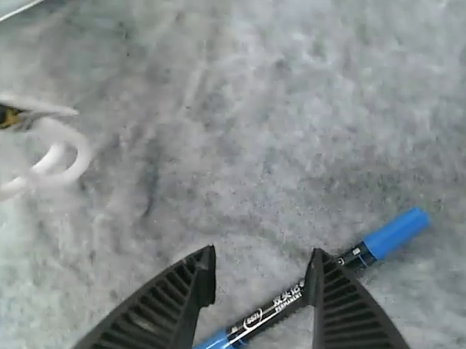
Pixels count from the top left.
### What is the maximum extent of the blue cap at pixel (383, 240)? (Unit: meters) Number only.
0.027

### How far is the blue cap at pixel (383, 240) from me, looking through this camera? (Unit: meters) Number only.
0.158

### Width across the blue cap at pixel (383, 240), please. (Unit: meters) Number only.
0.010

